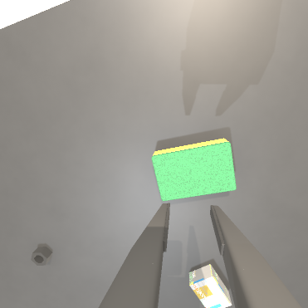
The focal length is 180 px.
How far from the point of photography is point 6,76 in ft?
0.847

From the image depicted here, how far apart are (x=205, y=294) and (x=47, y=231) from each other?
0.894 ft

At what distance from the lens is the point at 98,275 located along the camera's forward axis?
331 millimetres

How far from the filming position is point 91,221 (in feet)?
0.990

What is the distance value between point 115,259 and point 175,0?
376mm

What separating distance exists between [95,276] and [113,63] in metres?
0.345

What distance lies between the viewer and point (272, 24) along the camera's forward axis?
0.643 feet

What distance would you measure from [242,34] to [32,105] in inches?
11.03

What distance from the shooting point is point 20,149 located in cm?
28.5

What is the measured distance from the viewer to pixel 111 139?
26.0 cm

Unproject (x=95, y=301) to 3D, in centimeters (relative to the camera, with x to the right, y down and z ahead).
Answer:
(-10.6, 27.1, 34.9)

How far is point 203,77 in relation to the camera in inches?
8.70

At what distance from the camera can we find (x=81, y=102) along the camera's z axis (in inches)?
9.94

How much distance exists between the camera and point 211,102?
227 mm

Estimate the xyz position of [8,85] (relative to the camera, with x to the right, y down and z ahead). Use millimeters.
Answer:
(-192, -92, 261)

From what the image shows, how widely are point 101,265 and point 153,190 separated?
172 mm

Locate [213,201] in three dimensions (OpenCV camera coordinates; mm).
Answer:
(88, 70, 263)
